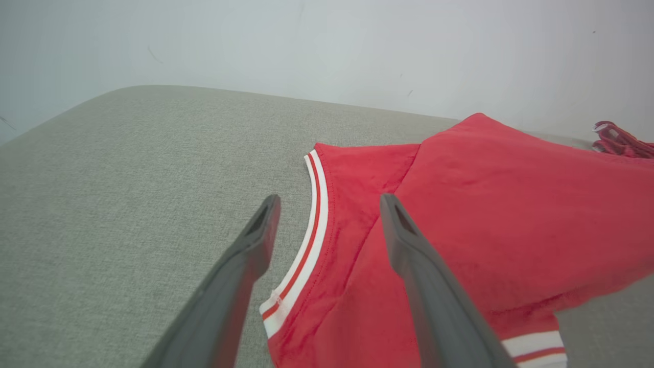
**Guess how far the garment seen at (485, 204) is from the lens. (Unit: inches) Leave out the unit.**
8.3

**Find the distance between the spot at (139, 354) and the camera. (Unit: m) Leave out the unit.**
0.136

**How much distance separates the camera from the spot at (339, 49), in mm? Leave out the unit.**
534

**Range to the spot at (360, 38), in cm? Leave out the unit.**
52.3

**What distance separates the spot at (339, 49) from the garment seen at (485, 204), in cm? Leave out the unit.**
47.2

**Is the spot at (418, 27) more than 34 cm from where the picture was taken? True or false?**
true

